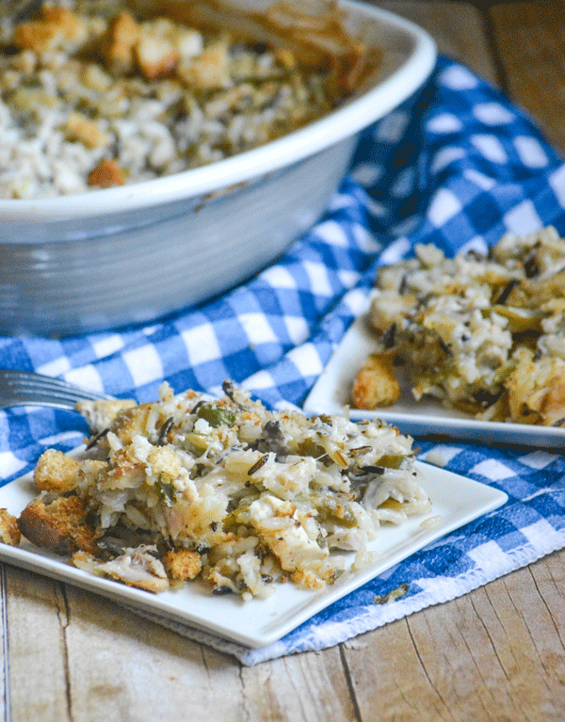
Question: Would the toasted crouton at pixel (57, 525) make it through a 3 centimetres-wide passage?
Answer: Yes

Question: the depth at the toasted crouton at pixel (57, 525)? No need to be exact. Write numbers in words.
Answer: Thirty-eight centimetres

